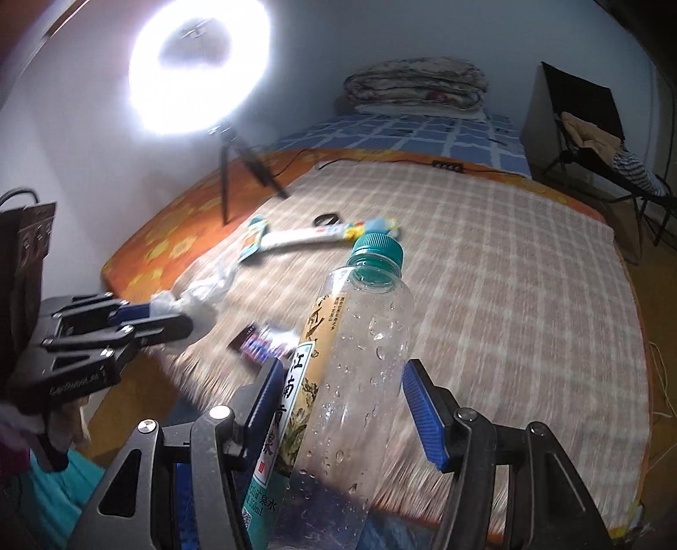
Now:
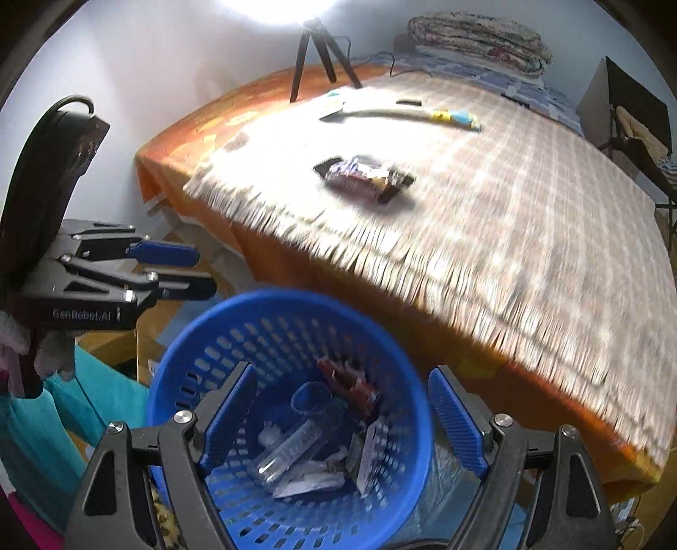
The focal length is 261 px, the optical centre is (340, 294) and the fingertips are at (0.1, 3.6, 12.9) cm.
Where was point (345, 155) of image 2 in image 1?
[258, 321]
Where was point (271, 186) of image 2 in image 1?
[203, 358]
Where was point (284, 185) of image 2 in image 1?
[211, 358]
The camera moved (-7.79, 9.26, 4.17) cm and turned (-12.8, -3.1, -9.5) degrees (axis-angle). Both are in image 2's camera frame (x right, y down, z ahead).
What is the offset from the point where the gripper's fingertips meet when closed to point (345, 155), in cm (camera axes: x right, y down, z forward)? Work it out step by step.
Same point in image 1: (258, 321)
Lens distortion: too large to triangulate
Depth ≈ 23.9 cm
Right of the camera ≈ 0.5 cm
Down from the camera ≈ -14.1 cm
From the fingertips = (right, down, depth) - fingertips = (0.5, -14.1, 23.9) - (0.1, 3.6, 12.9) = (0.4, -17.7, 11.0) cm
Between the fingers? no
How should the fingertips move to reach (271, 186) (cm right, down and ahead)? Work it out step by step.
Same point in image 1: (203, 358)
Lens distortion: too large to triangulate
Depth ≈ 22.8 cm
Right of the camera ≈ -6.6 cm
Down from the camera ≈ -10.3 cm
From the fingertips = (right, down, depth) - fingertips = (-6.6, -10.3, 22.8) - (0.1, 3.6, 12.9) = (-6.7, -13.9, 9.9) cm
Between the fingers? no
